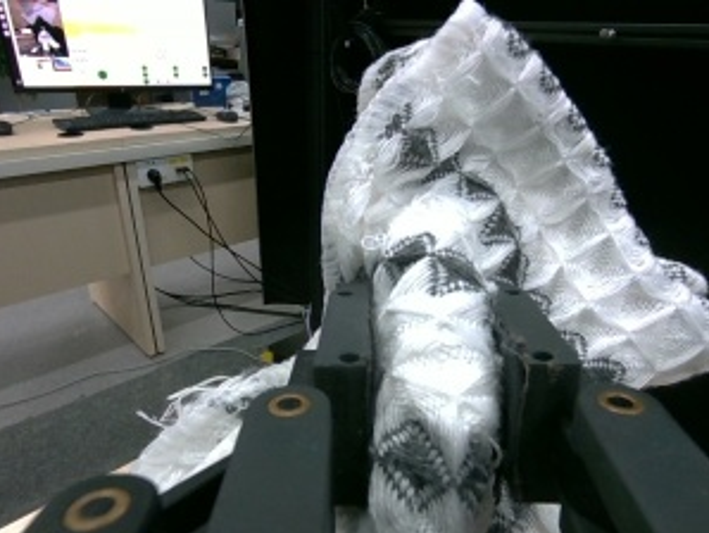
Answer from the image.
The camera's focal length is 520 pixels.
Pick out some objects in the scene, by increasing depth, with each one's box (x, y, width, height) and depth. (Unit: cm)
1. white power socket: [136, 155, 57, 33]; 153.6 cm
2. black keyboard: [52, 109, 155, 22]; 160.1 cm

